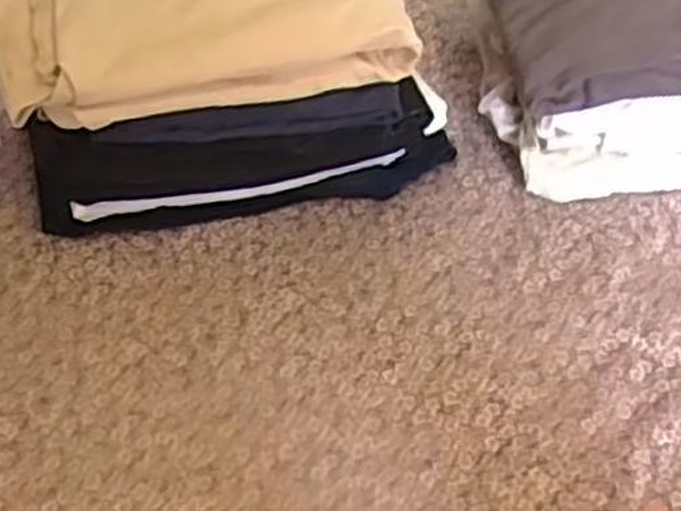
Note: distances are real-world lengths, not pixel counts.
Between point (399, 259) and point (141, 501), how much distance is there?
0.256m

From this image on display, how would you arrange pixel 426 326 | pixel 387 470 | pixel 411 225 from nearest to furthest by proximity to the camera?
pixel 387 470
pixel 426 326
pixel 411 225

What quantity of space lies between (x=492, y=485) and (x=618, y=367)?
128 millimetres

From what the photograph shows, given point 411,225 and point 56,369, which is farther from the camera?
point 411,225

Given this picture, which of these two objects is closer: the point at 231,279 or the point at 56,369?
the point at 56,369

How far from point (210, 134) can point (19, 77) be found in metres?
0.129

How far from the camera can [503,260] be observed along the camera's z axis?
668 millimetres

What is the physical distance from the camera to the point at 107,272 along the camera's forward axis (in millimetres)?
632

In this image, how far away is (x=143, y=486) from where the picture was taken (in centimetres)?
52.6

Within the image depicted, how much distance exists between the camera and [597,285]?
25.69 inches

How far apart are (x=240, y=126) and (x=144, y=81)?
0.077 meters

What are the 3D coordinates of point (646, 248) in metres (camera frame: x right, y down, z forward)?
(0.224, -0.003, 0.685)

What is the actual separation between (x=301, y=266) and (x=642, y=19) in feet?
0.978

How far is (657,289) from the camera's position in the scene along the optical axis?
654mm

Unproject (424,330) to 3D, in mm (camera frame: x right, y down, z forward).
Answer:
(56, 53, 617)

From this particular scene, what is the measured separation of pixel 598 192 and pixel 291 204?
23.8 cm

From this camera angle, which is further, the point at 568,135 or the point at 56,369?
the point at 568,135

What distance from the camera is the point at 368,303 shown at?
629 millimetres

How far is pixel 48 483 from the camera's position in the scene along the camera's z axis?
1.724 ft

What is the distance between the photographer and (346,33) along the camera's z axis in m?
0.605

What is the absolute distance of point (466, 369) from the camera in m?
0.601

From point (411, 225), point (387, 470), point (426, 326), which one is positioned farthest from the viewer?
point (411, 225)

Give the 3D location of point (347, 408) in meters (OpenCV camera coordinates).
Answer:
(0.004, 0.099, 0.570)
